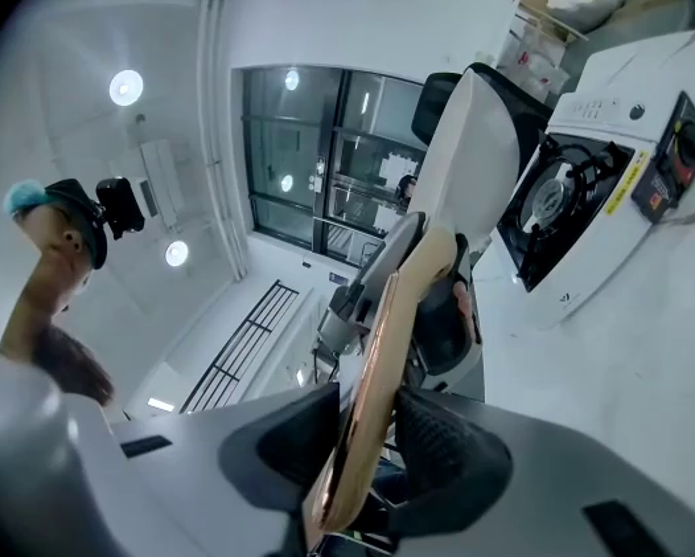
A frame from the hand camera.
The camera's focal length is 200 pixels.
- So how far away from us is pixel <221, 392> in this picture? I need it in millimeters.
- 3381 mm
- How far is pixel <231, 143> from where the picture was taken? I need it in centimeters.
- 309.7 cm
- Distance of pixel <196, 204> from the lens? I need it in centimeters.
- 388.6 cm
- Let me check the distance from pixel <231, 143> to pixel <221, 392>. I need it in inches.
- 185.8 in
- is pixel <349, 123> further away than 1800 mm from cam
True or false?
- True
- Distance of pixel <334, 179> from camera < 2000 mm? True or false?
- False
